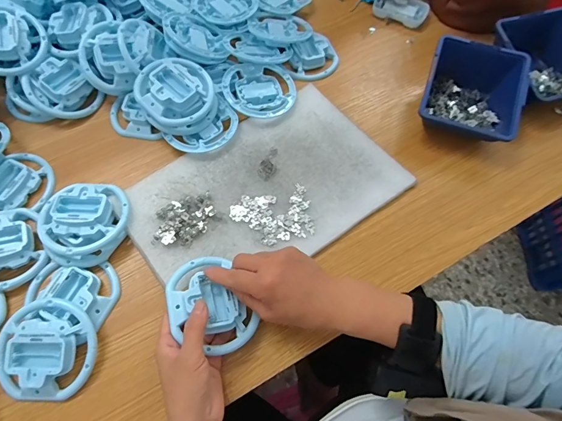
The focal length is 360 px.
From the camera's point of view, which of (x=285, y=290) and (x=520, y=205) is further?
(x=520, y=205)

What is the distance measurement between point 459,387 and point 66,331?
38.0 cm

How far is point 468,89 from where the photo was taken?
21.80 inches

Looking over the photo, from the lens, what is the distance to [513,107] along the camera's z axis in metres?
0.505

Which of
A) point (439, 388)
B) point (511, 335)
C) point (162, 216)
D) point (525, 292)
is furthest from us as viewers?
point (525, 292)

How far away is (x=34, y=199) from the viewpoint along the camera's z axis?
441 mm

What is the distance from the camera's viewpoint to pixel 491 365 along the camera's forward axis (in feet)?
1.045

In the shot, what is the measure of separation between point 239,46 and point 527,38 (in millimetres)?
425

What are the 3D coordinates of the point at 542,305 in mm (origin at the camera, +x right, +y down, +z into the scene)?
(777, 285, 1148)

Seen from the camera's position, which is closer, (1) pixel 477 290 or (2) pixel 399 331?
(2) pixel 399 331

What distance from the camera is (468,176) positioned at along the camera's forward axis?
504mm

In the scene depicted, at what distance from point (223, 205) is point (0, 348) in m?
0.280

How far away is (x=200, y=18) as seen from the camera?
55.1 cm

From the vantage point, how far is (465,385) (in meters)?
0.333

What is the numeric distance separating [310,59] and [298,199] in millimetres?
238

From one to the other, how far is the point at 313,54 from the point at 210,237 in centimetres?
33.6

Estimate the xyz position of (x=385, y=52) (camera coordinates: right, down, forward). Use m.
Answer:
(0.164, -0.252, 0.590)

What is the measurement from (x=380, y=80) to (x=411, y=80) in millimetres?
47

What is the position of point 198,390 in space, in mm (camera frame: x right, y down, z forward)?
(-72, 157, 310)

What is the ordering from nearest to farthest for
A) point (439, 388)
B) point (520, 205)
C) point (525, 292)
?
point (439, 388) < point (520, 205) < point (525, 292)

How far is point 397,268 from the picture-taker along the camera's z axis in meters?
0.439

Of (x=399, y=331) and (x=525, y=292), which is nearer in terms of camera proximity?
(x=399, y=331)

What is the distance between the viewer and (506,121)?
506mm
